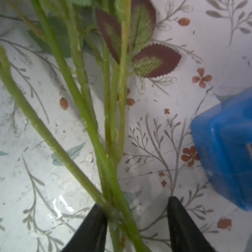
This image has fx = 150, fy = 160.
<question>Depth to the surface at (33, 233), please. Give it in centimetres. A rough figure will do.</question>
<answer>11</answer>
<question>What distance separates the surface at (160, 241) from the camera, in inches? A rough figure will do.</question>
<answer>4</answer>
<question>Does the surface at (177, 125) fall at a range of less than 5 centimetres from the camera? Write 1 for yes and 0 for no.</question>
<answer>0</answer>
